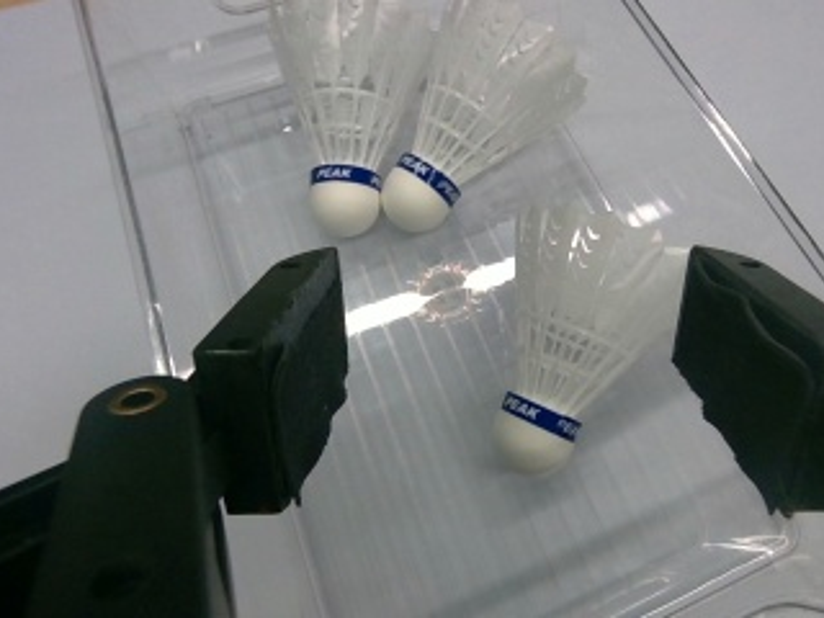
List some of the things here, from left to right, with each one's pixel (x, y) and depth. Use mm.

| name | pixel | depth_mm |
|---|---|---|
| white shuttlecock | [351, 68] | 190 |
| white shuttlecock | [498, 81] | 189 |
| white shuttlecock | [593, 292] | 159 |

